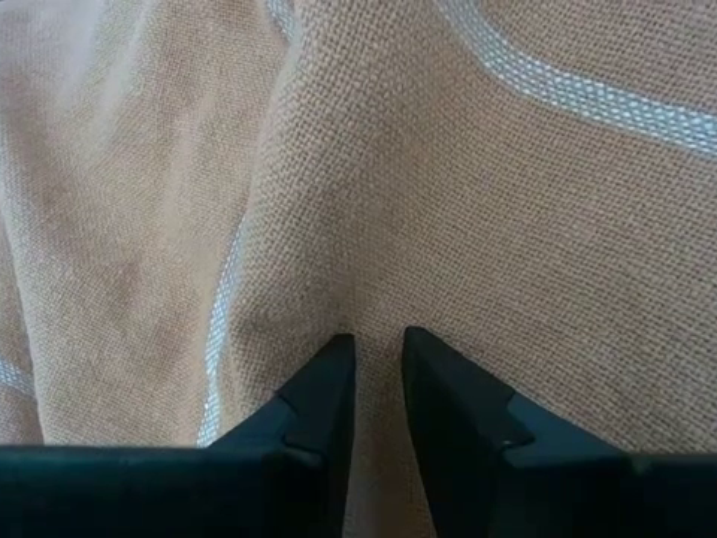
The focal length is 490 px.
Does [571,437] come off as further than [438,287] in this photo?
No

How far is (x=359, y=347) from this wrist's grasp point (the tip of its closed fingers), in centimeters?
0.8

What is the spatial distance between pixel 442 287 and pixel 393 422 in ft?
0.101

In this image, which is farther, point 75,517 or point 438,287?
point 438,287

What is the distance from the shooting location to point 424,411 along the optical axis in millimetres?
91

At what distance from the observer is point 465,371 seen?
85mm

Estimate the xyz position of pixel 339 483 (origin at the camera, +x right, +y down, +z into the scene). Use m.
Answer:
(-0.003, 0.032, 0.071)

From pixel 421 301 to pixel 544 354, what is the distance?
2.6 centimetres

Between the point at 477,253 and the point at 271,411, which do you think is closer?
the point at 271,411

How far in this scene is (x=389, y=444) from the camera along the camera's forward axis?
104mm

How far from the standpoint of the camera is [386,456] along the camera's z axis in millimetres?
104

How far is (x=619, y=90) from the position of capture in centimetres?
8.9

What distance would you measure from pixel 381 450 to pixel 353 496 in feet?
0.039

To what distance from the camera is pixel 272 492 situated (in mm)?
35

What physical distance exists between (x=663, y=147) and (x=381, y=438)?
0.253 feet

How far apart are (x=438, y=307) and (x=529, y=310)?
0.060 feet

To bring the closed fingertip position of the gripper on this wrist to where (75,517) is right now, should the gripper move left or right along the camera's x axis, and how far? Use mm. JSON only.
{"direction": "left", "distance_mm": 26}

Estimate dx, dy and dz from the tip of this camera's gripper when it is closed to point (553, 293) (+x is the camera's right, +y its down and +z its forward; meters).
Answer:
(0.031, -0.015, -0.018)

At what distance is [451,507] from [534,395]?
30mm

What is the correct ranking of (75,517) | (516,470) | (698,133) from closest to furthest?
(75,517) < (516,470) < (698,133)

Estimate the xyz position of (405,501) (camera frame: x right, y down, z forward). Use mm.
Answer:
(10, 50, 103)

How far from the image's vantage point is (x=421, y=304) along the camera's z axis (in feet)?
0.341

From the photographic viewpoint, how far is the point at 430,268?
10.3 cm

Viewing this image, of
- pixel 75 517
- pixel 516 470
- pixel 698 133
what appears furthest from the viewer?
pixel 698 133

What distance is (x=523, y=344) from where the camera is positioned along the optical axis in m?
0.096

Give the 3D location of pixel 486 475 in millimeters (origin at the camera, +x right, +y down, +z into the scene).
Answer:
(17, 28, 65)
